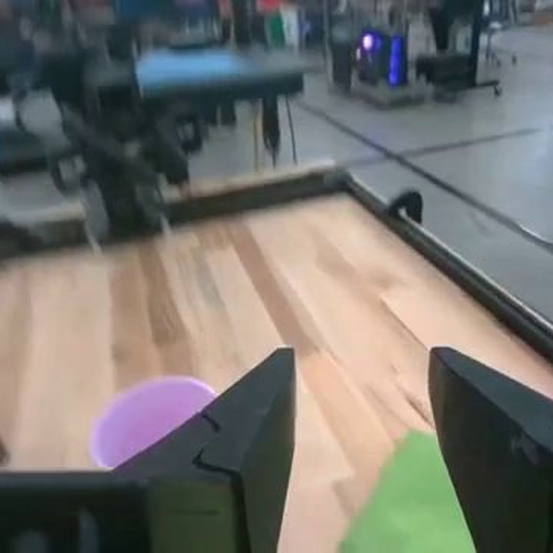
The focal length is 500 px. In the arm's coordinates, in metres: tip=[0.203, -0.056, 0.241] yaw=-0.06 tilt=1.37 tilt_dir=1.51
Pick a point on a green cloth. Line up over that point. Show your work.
Green cloth: at (410, 519)
Where the gripper would land: below the image
Gap right in the image ≈ 0.047 m
Gap up in the image ≈ 0.101 m
Image right, in the arm's axes = (cos(yaw), sin(yaw)) = (cos(-0.06), sin(-0.06)) = (0.998, -0.060)
Image up, in the arm's axes = (-sin(yaw), cos(yaw)) = (0.060, 0.998)
Move = gap right × image right + gap up × image up = 0.047 × (0.998, -0.060) + 0.101 × (0.060, 0.998) = (0.053, 0.098) m
Goal = tip + move = (0.203, -0.056) + (0.053, 0.098) = (0.256, 0.042) m
Distance to move = √(0.053² + 0.098²) = 0.111 m
Lined up to begin with (within 0.02 m)? 0.111 ≥ 0.02, so no
